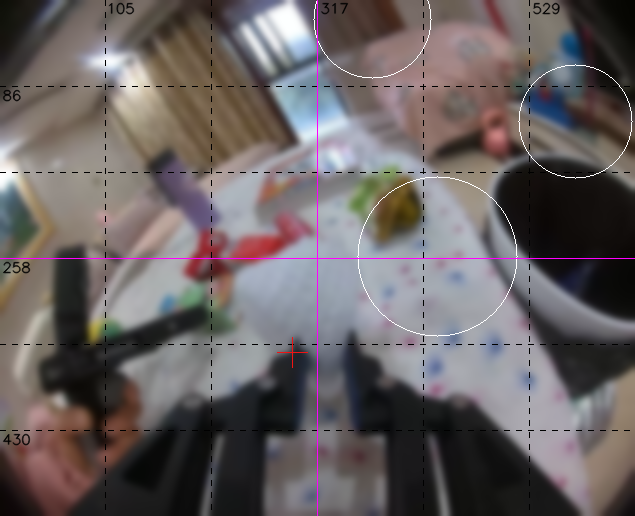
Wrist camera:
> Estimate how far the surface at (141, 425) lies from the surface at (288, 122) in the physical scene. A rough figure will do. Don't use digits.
two thousand four hundred thirty-one millimetres
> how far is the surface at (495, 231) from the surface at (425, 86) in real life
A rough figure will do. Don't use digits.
one thousand two hundred seventy-one millimetres
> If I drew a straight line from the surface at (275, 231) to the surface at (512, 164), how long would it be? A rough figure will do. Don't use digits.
two hundred ninety-three millimetres
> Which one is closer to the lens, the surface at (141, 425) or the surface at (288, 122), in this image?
the surface at (141, 425)
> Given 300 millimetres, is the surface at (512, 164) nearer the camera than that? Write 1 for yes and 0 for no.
1
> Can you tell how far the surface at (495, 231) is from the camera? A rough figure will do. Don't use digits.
one hundred thirty-nine millimetres
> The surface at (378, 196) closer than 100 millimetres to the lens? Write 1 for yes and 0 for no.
0
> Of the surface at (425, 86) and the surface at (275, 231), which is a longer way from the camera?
the surface at (425, 86)
